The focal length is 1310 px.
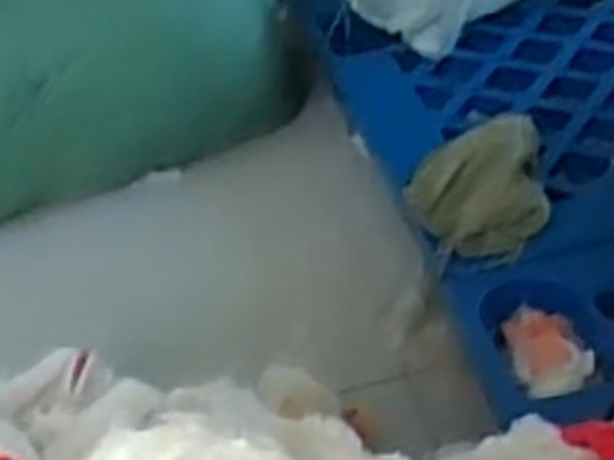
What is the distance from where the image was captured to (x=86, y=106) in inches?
69.19

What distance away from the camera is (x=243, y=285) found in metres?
1.621

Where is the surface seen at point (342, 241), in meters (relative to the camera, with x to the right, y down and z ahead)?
(0.045, 0.014, 1.664)

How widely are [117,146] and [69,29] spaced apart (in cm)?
19.8

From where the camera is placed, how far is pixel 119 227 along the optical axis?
1782 millimetres

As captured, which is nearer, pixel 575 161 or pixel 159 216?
pixel 575 161

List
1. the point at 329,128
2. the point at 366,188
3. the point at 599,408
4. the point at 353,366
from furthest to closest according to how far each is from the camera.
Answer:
the point at 329,128 → the point at 366,188 → the point at 353,366 → the point at 599,408

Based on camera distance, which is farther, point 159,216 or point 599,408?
point 159,216

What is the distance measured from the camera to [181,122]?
1876 millimetres

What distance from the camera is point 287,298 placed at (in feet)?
5.182

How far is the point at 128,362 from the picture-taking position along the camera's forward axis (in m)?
1.538

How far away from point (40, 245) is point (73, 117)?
0.572ft

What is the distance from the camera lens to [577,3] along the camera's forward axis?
74.62 inches

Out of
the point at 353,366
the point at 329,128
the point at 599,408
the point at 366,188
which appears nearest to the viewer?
the point at 599,408

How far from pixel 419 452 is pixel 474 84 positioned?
0.571 meters

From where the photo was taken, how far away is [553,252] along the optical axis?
4.564ft

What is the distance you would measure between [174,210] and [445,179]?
19.33 inches

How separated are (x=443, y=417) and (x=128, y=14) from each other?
710mm

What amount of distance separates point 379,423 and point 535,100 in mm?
502

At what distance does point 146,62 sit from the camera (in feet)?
5.888

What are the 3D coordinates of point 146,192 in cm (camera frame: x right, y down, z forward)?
(-22.3, -5.1, 186.7)

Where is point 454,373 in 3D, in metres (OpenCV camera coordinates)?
(0.163, 0.158, 1.428)
